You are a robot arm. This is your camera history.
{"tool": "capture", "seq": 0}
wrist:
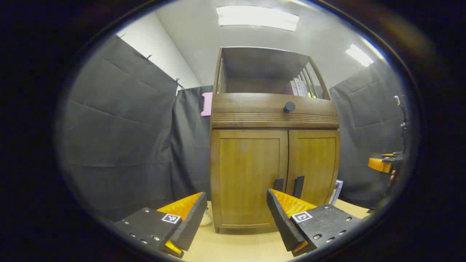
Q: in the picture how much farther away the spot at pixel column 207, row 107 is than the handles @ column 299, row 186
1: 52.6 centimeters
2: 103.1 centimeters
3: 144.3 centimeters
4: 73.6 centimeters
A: 2
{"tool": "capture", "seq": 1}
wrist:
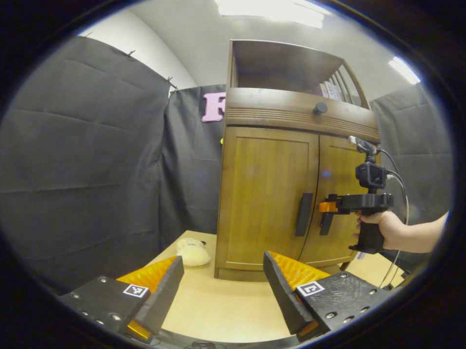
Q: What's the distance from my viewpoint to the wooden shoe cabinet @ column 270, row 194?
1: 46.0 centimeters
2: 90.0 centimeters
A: 1
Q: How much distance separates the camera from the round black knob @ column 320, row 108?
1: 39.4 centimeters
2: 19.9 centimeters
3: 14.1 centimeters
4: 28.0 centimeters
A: 1
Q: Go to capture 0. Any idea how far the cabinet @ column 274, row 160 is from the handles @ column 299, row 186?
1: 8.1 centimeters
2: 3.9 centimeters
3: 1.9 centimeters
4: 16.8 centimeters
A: 4
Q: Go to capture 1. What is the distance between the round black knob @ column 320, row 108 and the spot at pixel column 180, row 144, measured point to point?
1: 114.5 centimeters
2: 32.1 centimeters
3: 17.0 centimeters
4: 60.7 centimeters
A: 1
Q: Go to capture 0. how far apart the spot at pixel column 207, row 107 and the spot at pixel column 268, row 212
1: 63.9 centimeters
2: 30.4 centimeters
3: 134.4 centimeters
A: 3
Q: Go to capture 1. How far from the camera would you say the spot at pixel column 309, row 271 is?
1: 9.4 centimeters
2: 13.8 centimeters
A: 1
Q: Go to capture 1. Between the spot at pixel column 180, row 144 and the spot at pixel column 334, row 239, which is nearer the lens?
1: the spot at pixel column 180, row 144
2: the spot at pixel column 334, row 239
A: 2
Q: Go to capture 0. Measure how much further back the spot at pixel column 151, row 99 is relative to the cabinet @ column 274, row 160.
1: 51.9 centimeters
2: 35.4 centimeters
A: 1
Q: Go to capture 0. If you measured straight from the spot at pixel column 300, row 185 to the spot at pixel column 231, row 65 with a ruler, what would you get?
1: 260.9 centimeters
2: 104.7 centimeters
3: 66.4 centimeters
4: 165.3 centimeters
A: 2
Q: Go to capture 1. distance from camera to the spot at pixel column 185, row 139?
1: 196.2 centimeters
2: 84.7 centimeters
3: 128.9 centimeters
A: 3
